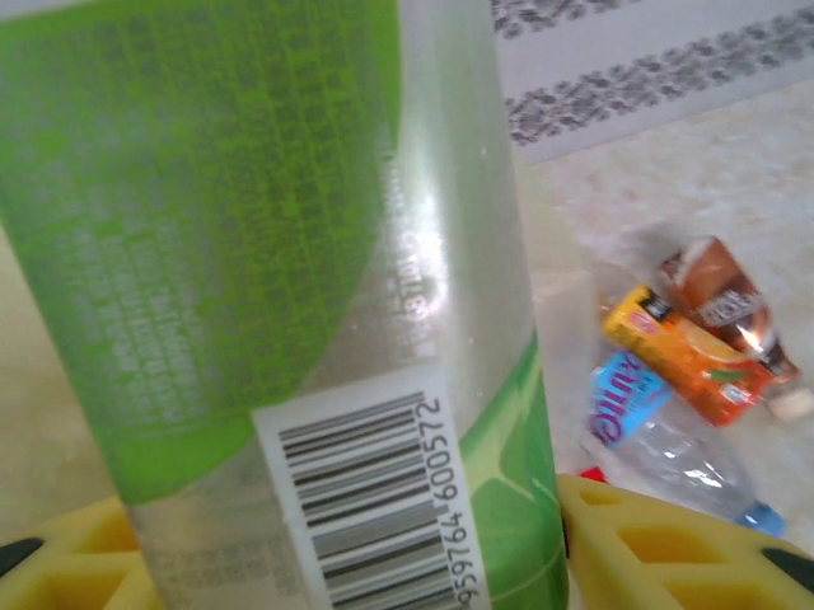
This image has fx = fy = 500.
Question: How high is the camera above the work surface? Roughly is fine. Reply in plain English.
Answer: It's 18 inches up.

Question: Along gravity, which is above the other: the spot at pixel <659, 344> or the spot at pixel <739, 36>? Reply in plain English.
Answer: The spot at pixel <739, 36> is higher.

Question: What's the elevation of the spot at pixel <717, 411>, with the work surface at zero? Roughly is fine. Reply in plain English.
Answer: It's 2 inches up.

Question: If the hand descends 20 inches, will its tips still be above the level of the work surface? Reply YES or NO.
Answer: NO

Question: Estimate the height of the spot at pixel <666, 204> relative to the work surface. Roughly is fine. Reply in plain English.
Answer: Its height is 0 inches.

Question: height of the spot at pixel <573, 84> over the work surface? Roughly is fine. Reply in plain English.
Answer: It's 4 inches up.

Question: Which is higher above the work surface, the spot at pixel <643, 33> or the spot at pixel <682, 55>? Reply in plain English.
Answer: It's the spot at pixel <643, 33>.

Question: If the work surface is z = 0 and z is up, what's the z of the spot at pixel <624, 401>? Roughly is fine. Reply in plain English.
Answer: It's 3 inches up.

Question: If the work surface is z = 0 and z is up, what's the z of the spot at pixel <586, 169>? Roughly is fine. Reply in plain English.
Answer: Its height is 0 inches.

